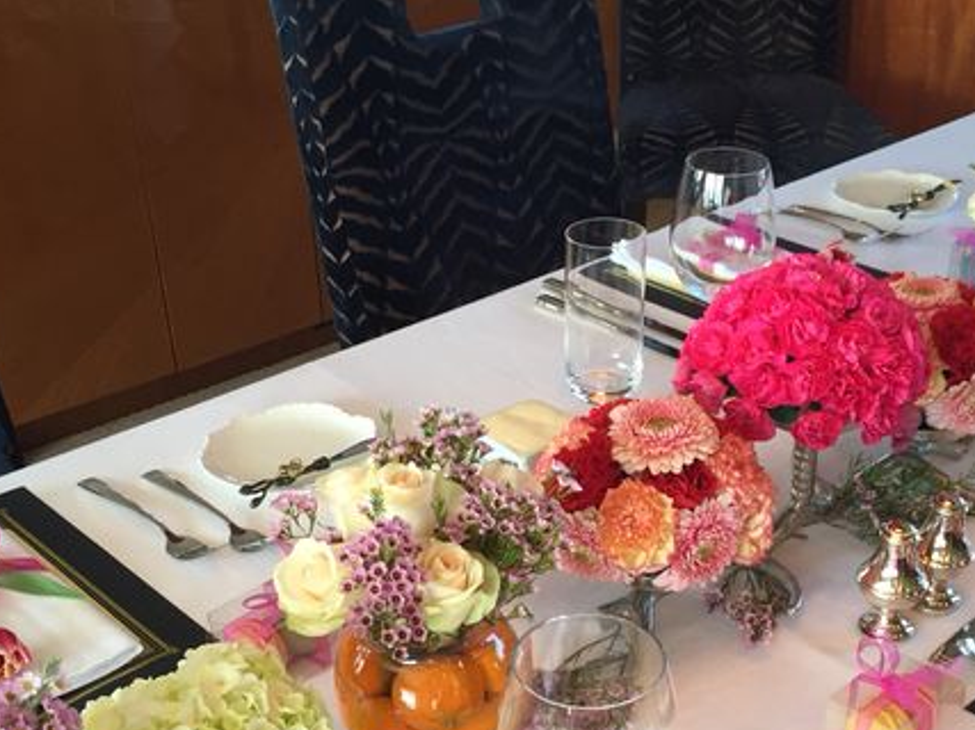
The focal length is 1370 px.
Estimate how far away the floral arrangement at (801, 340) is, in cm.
104.5
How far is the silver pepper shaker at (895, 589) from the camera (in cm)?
111.3
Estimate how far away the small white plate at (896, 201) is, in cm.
184.7
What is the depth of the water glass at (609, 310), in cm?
139.5
